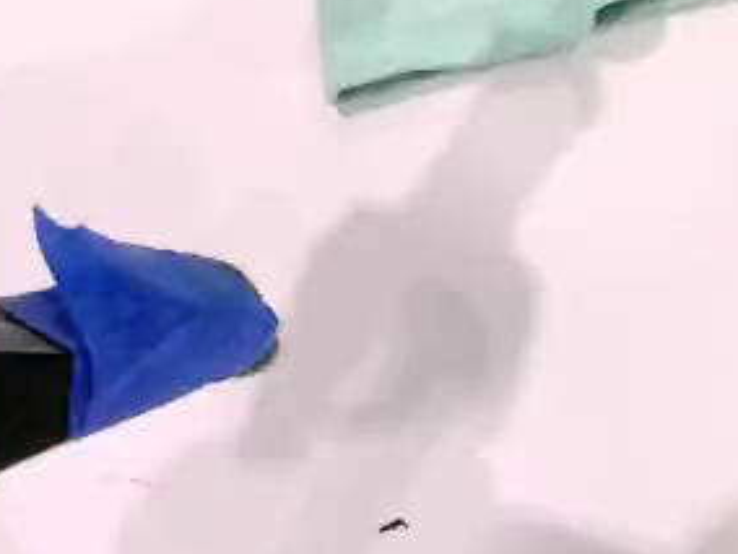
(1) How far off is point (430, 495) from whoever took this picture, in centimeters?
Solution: 15.2 cm.
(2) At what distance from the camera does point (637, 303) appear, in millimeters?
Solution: 140 mm.
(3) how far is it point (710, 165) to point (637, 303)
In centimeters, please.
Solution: 2.0 cm.
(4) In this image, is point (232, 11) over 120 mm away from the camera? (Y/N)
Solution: Y.
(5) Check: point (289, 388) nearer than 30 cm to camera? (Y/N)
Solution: Y.
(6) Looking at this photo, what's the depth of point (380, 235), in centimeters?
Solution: 15.4 cm.
